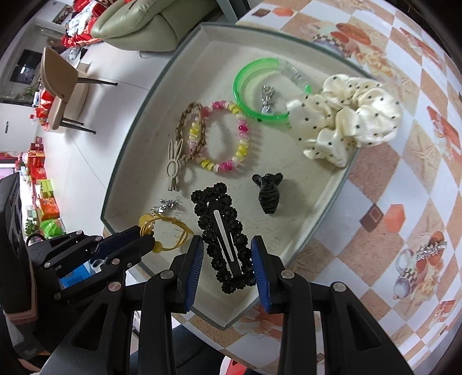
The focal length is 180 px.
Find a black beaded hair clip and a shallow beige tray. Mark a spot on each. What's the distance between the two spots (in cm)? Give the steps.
Black beaded hair clip: at (210, 199), depth: about 12.8 cm
Shallow beige tray: at (202, 69), depth: about 17.6 cm
Gap across the image: about 15.9 cm
Depth gap = 17.6 - 12.8 = 4.8 cm
Straight-line distance = sqrt(gap across the image^2 + depth gap^2) = sqrt(15.9^2 + 4.8^2) = 16.6 cm
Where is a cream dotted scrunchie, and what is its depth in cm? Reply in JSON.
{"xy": [352, 111], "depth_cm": 9.1}
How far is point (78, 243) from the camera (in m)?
0.119
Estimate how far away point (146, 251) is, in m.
0.155
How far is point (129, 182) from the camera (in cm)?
21.1
